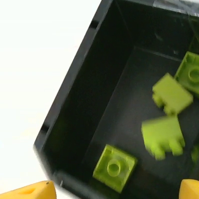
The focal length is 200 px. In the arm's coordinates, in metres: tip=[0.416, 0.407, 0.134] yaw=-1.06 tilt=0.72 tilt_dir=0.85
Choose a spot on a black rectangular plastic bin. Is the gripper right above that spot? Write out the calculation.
Black rectangular plastic bin: pixel (76, 95)
Going straight down, the gripper lands at: (147, 173)
Gap right in the picture ≈ -0.047 m
Gap up in the picture ≈ 0.066 m
Picture right, in the arm's axes = (cos(yaw), sin(yaw)) = (cos(-1.06), sin(-1.06)) = (0.489, -0.872)
Picture up, in the arm's axes = (-sin(yaw), cos(yaw)) = (0.872, 0.489)
Move = gap right × picture right + gap up × picture up = -0.047 × (0.489, -0.872) + 0.066 × (0.872, 0.489) = (0.035, 0.073) m
Goal = tip + move = (0.416, 0.407) + (0.035, 0.073) = (0.451, 0.480) m
Distance to move = √(0.035² + 0.073²) = 0.081 m
Lined up (within 0.02 m)? 0.081 ≥ 0.02, so no
